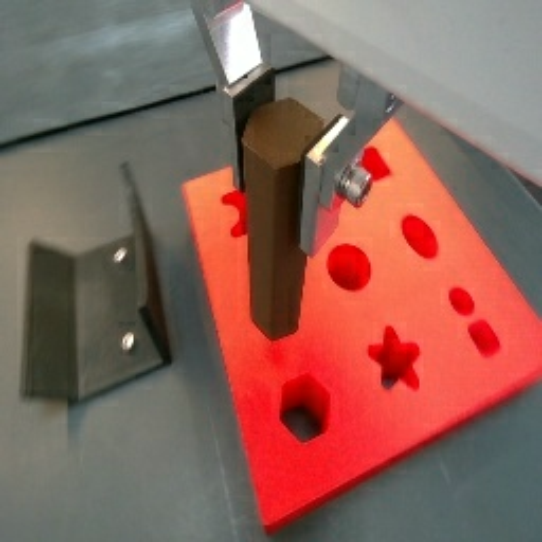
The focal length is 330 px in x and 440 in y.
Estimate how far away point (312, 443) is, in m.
0.210
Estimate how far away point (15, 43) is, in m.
0.396
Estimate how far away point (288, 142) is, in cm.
12.2
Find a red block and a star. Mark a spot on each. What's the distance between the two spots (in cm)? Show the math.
Red block: at (411, 329), depth ≈ 24.4 cm
Star: at (396, 358), depth ≈ 24.6 cm
Offset in the image plane ≈ 2.0 cm
Depth offset = 24.6 - 24.4 = 0.2 cm
Distance = √(offset in the image plane² + depth offset²) = √(2.0² + 0.2²) = 2.0 cm
